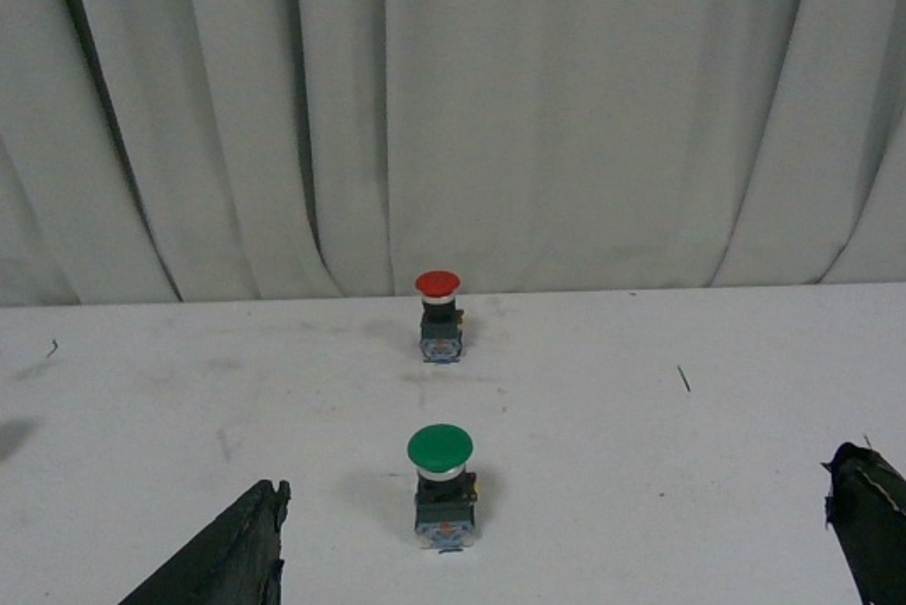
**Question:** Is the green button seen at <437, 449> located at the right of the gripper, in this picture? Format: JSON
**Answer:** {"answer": false}

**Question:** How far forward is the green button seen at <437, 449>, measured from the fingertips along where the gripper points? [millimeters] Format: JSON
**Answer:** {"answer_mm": 225}

